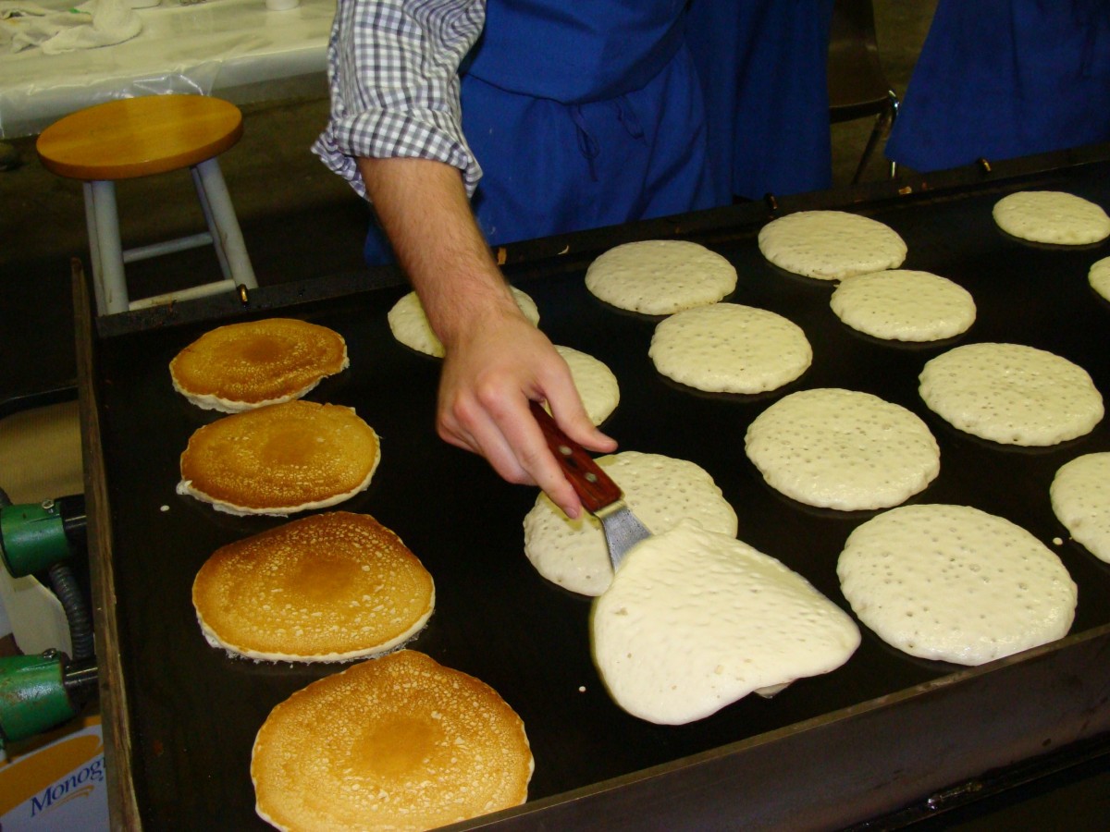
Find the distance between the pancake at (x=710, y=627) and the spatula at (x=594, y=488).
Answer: roughly 3.8 in
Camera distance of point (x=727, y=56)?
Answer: roughly 52.0 in
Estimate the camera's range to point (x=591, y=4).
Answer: roughly 41.5 in
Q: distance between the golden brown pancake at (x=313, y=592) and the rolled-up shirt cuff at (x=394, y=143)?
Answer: roughly 11.0 in
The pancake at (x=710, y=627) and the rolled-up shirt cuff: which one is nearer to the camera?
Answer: the pancake
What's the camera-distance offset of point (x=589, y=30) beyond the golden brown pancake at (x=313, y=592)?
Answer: roughly 8.1 in
